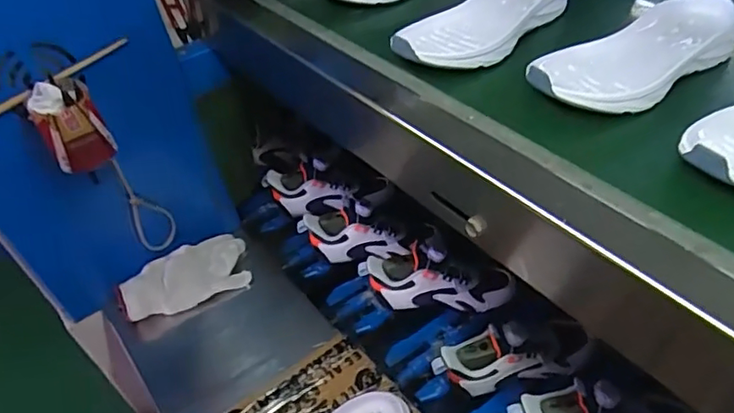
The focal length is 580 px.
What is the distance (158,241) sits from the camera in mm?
854

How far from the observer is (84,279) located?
818mm

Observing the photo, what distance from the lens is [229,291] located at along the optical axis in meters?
0.859

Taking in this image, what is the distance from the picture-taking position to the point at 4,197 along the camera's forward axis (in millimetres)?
732

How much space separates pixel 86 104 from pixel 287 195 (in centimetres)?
37.7

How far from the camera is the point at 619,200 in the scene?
0.385 m

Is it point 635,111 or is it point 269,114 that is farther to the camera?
point 269,114

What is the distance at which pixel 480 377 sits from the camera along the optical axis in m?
0.695

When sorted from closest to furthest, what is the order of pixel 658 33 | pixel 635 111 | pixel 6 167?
1. pixel 635 111
2. pixel 658 33
3. pixel 6 167

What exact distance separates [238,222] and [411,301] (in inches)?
13.53

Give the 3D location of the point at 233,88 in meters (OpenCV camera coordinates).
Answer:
(-0.186, -0.165, 0.820)

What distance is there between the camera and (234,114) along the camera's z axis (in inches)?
35.25

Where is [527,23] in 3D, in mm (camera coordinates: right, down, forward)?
(151, -172, 538)

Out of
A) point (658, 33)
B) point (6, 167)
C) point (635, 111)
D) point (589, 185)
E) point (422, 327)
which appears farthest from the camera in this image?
point (422, 327)

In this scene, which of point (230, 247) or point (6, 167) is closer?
point (6, 167)

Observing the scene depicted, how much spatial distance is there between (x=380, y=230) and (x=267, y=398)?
0.288 m

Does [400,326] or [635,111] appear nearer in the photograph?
[635,111]

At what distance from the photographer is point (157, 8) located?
0.753 m

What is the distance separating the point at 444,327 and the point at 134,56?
0.572 m

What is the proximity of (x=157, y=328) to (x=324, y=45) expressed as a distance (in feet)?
1.643

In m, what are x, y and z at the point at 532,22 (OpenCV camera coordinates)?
(0.157, -0.175, 0.546)

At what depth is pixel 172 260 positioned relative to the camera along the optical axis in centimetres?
85.9

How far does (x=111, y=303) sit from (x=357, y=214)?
373mm
